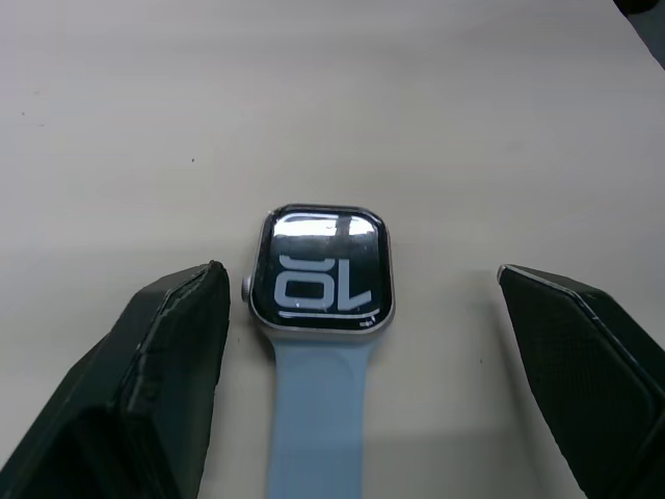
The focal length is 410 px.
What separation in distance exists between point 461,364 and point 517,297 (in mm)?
22

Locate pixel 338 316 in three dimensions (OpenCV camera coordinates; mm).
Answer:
(1, 15, 92)

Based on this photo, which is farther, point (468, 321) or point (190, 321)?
point (468, 321)

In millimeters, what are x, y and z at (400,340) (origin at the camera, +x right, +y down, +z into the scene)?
(18, 24, 105)

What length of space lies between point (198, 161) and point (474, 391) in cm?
10.3

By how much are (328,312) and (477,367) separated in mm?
40

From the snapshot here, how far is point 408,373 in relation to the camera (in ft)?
0.329

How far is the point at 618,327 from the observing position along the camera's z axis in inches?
2.55

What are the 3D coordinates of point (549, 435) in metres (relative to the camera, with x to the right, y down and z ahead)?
(0.050, 0.043, 0.092)

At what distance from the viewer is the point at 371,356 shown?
10.3cm

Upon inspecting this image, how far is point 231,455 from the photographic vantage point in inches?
3.50

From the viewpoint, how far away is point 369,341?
0.307 ft

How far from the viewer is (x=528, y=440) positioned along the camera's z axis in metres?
0.091

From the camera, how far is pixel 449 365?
0.331ft

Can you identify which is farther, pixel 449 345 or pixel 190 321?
pixel 449 345

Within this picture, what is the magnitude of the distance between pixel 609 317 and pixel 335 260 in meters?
0.056

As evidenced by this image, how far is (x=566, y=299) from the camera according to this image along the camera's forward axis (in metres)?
0.073

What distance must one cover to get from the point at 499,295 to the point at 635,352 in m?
0.050

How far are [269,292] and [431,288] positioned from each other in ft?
0.148

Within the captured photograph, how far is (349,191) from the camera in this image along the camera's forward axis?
0.418 feet
